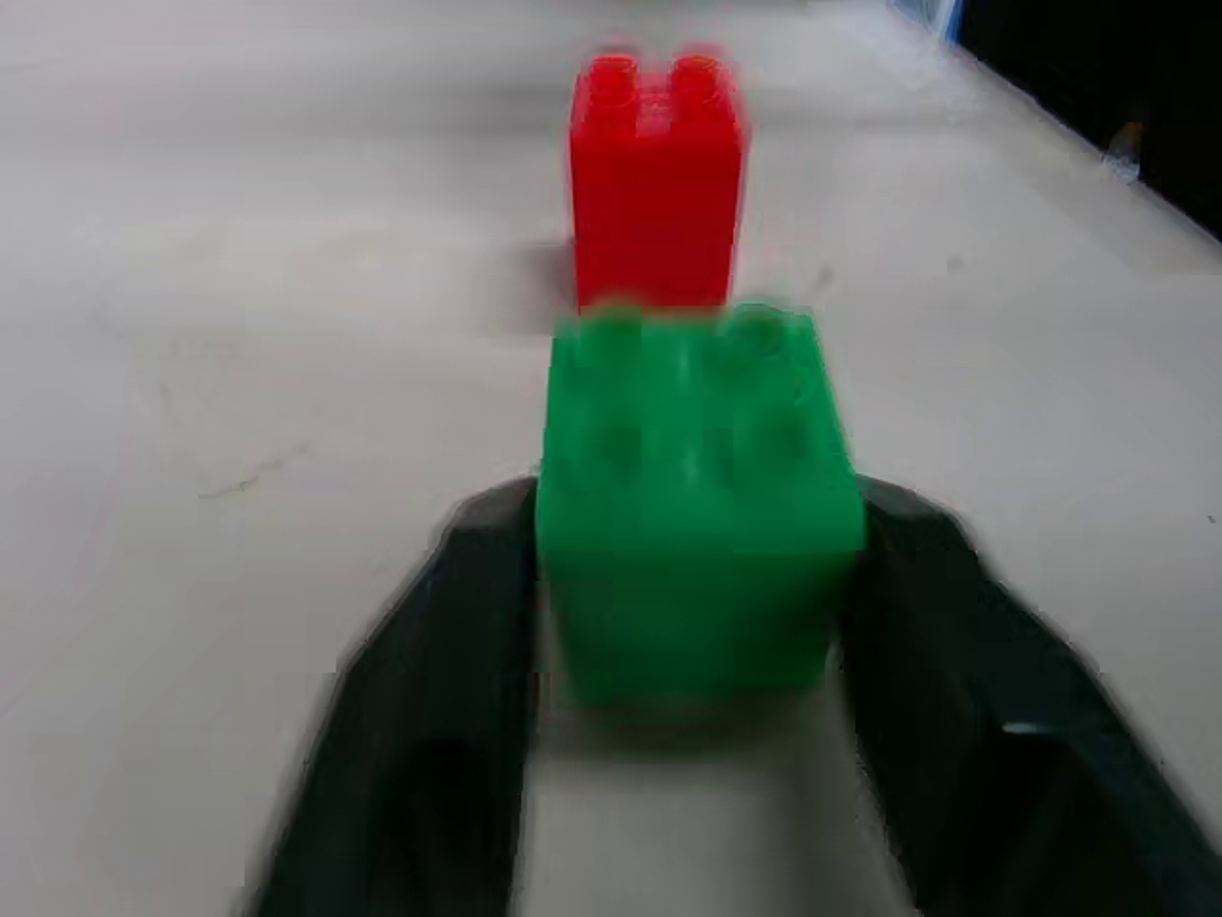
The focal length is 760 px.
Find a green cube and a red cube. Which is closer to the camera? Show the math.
Green cube: at (692, 505), depth: about 7.5 cm
Red cube: at (657, 180), depth: about 13.0 cm
Compare the depths: 7.5 < 13.0
Closer to the camera: green cube
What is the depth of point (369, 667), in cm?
6.6
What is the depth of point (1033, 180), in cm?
19.1
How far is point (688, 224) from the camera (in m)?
0.14
